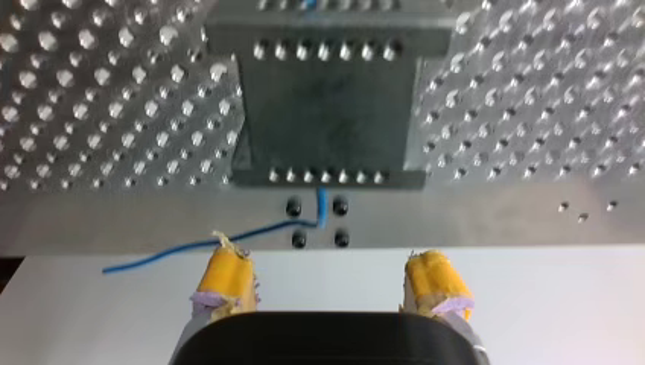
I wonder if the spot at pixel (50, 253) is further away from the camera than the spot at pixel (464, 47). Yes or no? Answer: yes
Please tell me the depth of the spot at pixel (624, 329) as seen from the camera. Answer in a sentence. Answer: The picture puts the spot at pixel (624, 329) at a depth of 77.7cm.
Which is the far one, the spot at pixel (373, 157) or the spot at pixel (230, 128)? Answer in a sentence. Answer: Of the spot at pixel (373, 157) and the spot at pixel (230, 128), the one sitting further away is the spot at pixel (230, 128).
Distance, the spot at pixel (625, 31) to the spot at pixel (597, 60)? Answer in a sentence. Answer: As the crow flies, the spot at pixel (625, 31) to the spot at pixel (597, 60) is 1.7cm.
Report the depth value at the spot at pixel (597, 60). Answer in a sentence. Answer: The distance between the camera and the spot at pixel (597, 60) comes out to 22.4cm.
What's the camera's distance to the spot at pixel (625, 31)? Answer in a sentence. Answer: Seen from the camera, the spot at pixel (625, 31) lies at a depth of 21.3cm.
